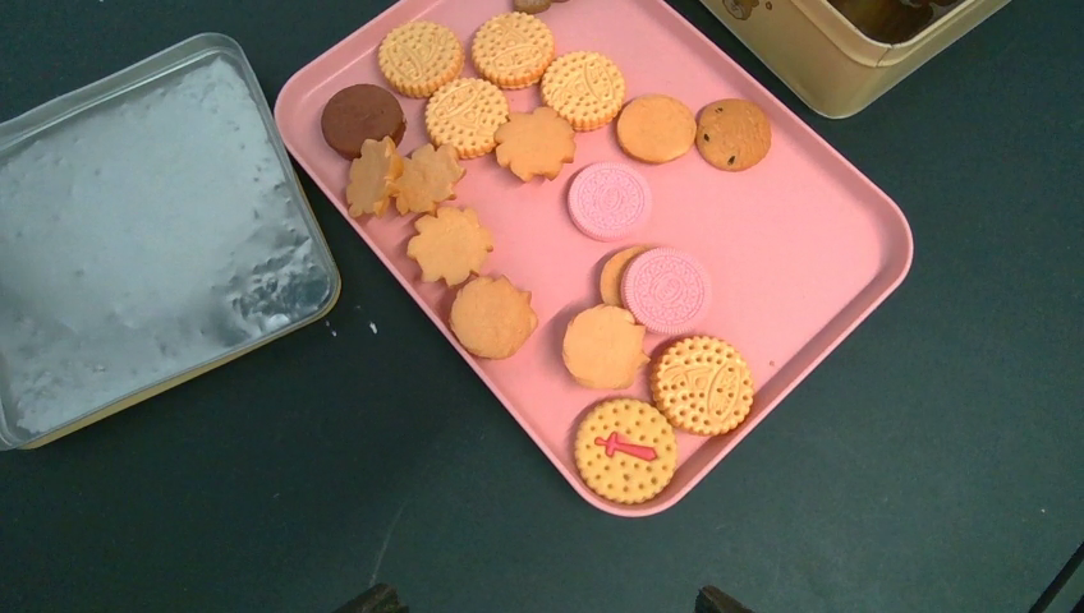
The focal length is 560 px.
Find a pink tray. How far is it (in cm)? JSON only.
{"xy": [795, 233], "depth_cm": 29.2}
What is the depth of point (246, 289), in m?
0.288
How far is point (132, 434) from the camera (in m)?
0.275
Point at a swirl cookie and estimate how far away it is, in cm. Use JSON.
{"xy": [580, 79], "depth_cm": 30.8}
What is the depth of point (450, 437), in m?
0.271
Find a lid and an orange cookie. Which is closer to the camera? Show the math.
Lid: pixel (168, 267), depth ≈ 29.2 cm
Orange cookie: pixel (603, 354), depth ≈ 26.5 cm
Comparison: 26.5 < 29.2
Answer: orange cookie
